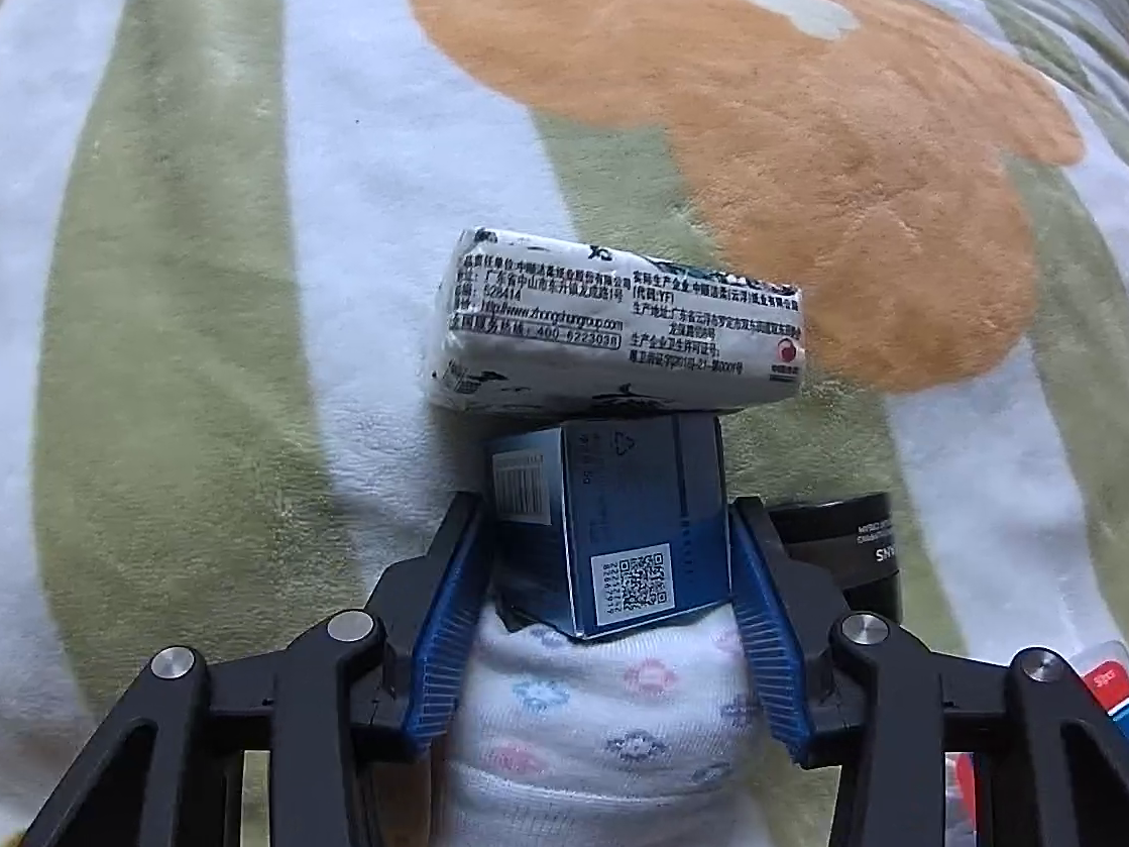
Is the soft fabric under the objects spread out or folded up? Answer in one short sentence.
The fabric is spread out.

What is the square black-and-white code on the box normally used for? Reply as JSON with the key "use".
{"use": "being scanned to read information"}

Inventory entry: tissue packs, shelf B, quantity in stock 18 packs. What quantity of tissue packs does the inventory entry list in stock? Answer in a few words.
18 packs

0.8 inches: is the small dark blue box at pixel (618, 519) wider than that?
Yes

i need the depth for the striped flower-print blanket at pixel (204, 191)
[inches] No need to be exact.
Roughly 5 inches

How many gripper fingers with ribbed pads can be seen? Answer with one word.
Two

